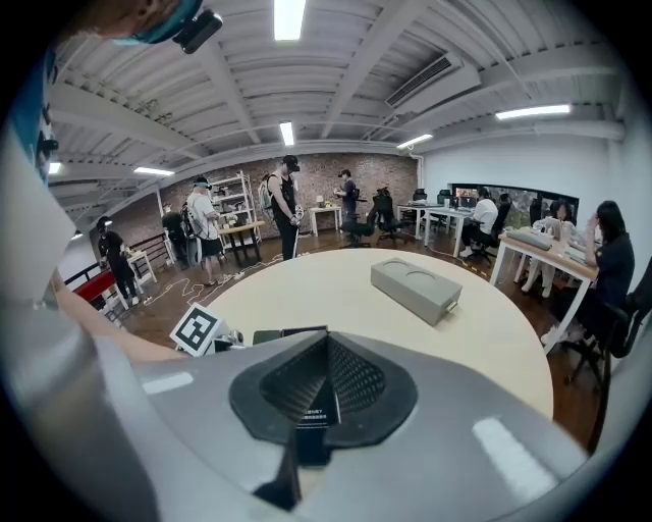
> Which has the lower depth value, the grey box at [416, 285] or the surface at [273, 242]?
The grey box at [416, 285].
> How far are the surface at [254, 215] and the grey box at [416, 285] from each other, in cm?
About 453.4 cm.
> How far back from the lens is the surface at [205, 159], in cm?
About 289.5 cm.
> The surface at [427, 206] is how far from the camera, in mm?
About 2784 mm.
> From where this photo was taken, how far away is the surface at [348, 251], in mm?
About 828 mm.
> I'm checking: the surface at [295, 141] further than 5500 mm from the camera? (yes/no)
No.
